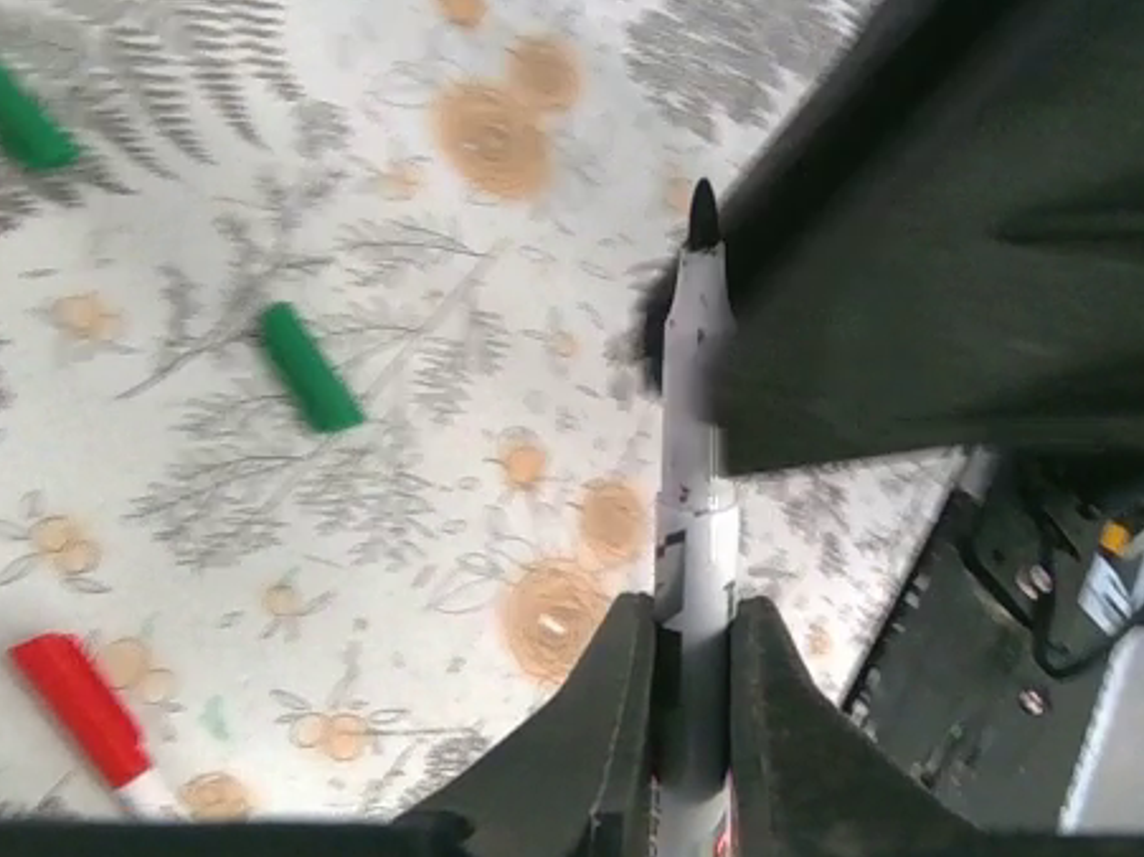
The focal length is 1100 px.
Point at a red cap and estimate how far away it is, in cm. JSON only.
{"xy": [54, 663], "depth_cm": 25.9}
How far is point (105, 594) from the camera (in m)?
0.278
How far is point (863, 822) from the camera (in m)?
0.075
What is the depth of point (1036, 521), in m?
0.509
